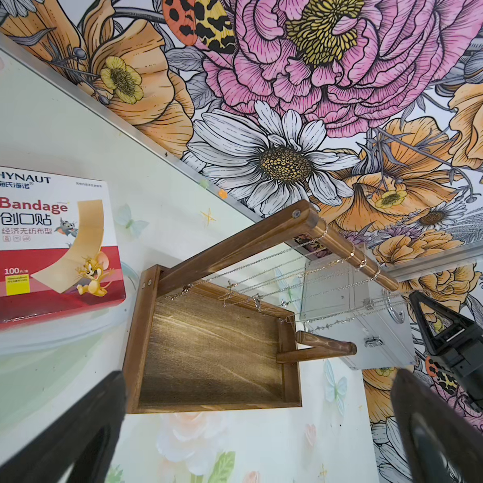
In the pointing direction, the distance still to close between the jaws and the bandage box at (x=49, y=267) is 0.14 m.
The left-right offset of the bandage box with respect to the end effector is 0.19 m to the left.
